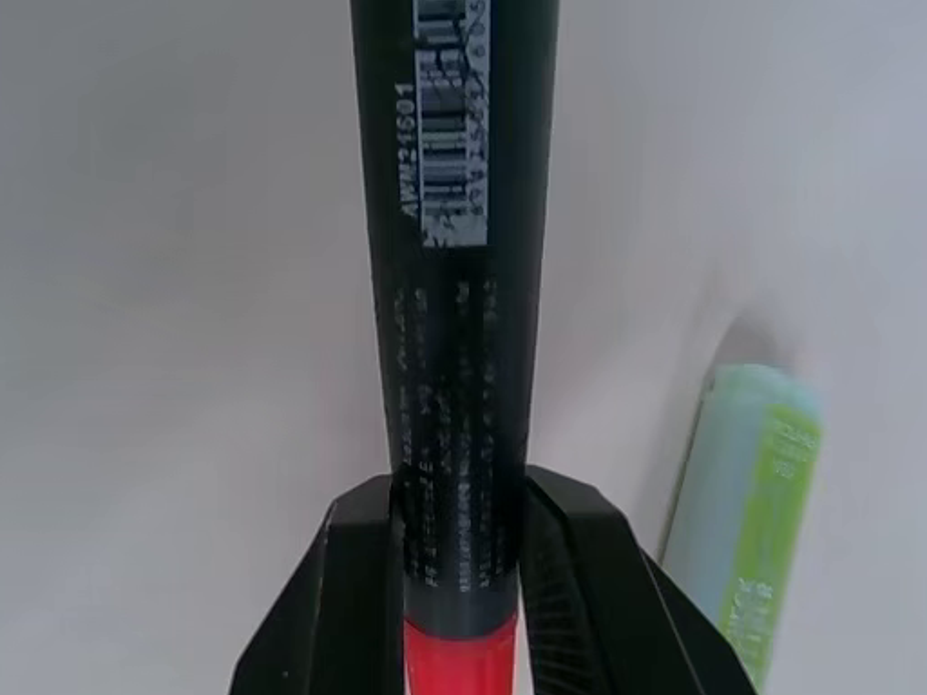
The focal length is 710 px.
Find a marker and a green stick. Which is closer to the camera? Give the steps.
Marker: at (453, 270), depth ≈ 6.7 cm
Green stick: at (746, 514), depth ≈ 13.7 cm
Comparison: 6.7 < 13.7
Closer: marker
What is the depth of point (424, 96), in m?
0.06
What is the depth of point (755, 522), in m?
0.14
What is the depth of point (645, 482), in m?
0.13
